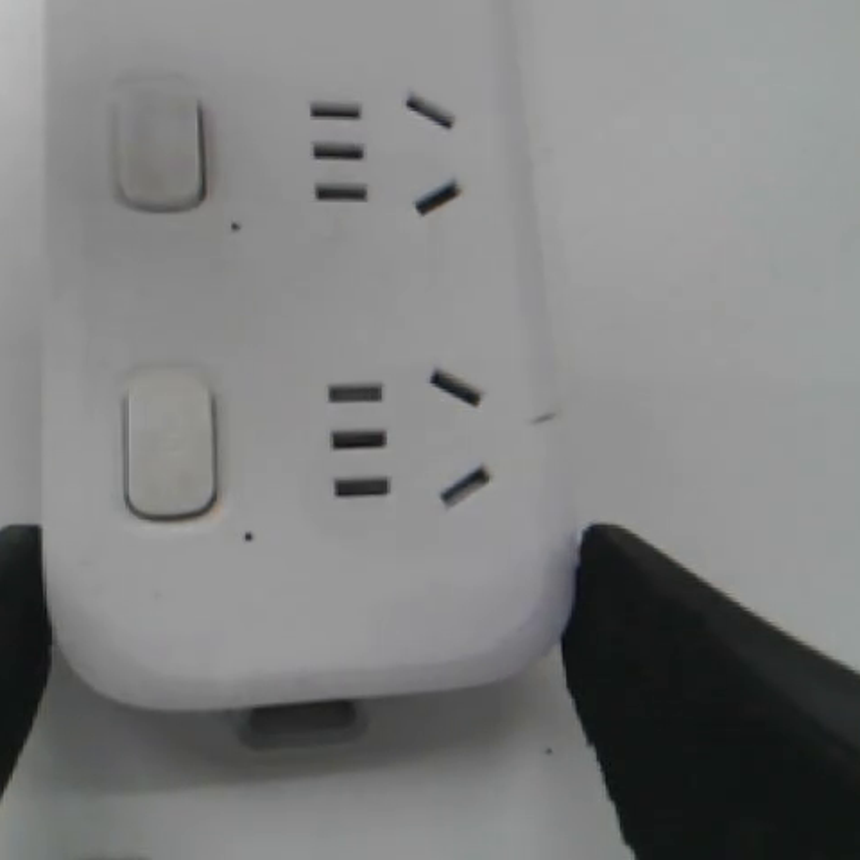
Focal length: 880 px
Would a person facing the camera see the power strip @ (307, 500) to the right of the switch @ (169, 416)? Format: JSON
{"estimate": "no"}
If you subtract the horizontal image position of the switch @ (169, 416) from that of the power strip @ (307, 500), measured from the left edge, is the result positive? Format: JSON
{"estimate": "yes"}
